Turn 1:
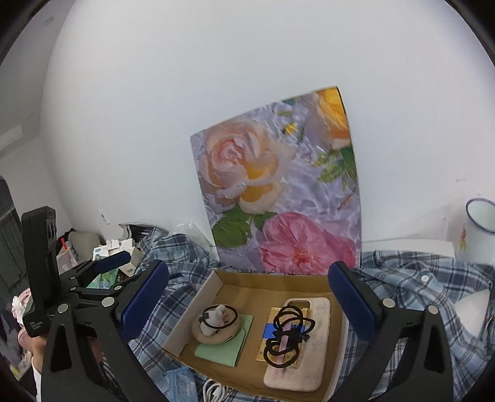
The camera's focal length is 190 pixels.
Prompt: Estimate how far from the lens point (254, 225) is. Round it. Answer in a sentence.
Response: In camera coordinates, point (254, 225) has a depth of 34 cm.

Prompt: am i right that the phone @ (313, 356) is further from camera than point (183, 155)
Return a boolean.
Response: False

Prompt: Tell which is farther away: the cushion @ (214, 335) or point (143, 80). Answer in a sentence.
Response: Of the cushion @ (214, 335) and point (143, 80), the one sitting further away is point (143, 80).

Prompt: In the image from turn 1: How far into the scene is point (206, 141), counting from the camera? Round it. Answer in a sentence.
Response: Point (206, 141) lies at roughly 34 cm from the camera.

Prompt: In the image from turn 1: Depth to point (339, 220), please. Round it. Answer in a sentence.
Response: The depth of point (339, 220) is 26 cm.

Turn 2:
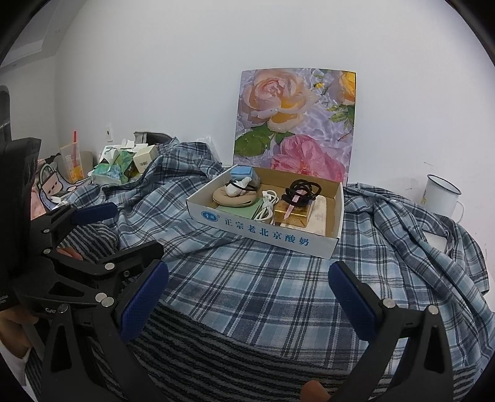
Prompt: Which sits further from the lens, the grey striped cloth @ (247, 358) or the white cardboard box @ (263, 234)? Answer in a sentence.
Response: Comparing the white cardboard box @ (263, 234) with the grey striped cloth @ (247, 358), the object at greater depth is the white cardboard box.

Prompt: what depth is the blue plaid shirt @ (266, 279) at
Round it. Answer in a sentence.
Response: The z-distance from the camera to the blue plaid shirt @ (266, 279) is 21 cm.

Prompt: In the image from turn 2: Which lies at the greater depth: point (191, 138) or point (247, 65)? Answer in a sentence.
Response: Comparing point (247, 65) and point (191, 138), the more distant object is point (191, 138).

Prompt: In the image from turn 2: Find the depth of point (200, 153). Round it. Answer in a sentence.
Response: The depth of point (200, 153) is 52 cm.

